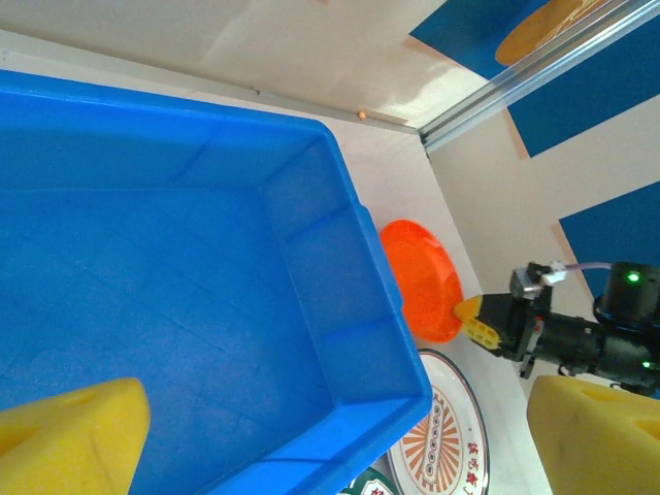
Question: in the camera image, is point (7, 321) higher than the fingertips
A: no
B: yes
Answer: B

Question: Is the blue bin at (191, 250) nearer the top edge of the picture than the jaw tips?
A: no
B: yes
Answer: B

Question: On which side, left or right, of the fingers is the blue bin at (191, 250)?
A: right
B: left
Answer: B

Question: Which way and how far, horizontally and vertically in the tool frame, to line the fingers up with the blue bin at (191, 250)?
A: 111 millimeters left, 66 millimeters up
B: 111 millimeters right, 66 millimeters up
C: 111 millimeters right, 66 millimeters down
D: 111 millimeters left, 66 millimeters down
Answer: D

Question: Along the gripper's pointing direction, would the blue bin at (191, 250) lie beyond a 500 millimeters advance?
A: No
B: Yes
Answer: A

